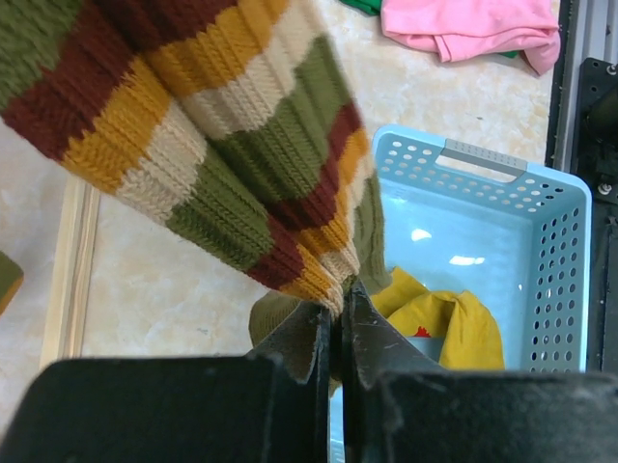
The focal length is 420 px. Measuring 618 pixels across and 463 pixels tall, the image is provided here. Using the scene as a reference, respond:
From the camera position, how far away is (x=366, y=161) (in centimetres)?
12.2

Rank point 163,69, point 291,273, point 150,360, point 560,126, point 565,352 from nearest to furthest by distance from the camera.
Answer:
point 150,360
point 163,69
point 291,273
point 565,352
point 560,126

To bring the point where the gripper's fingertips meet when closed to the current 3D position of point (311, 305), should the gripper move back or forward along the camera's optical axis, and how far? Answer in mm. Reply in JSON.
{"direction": "back", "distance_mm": 39}

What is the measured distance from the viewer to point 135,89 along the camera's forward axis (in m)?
0.070

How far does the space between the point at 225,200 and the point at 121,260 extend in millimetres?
369

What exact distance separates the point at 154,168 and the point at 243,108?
1.9 centimetres

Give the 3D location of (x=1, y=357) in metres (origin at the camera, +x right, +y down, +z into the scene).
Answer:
(-0.269, 0.111, 0.382)

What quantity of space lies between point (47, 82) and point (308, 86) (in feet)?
0.155

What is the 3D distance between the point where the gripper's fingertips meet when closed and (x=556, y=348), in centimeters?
30.1

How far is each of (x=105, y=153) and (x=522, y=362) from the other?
426 millimetres

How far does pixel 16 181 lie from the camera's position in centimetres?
43.3

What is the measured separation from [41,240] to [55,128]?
0.413 metres

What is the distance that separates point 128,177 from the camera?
0.241 feet

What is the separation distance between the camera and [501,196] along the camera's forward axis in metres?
0.415

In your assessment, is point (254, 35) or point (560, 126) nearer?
point (254, 35)

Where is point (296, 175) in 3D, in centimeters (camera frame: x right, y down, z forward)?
(-0.2, -1.2, 9.0)

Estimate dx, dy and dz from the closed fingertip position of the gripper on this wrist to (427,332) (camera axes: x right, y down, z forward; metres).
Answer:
(0.100, 0.075, 0.235)

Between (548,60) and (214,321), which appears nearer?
(214,321)

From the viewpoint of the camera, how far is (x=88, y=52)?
0.210 feet

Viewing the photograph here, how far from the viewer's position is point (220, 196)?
0.083m

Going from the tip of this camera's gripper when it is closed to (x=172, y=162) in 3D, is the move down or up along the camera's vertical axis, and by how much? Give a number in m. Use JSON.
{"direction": "up", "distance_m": 0.032}

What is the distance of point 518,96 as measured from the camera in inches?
19.52

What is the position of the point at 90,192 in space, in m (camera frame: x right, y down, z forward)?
(-0.218, -0.039, 0.431)

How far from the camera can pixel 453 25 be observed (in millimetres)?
494

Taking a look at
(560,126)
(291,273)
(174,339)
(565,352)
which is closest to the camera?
(291,273)

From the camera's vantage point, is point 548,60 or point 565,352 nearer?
point 565,352

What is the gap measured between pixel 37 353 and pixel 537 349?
0.454 meters
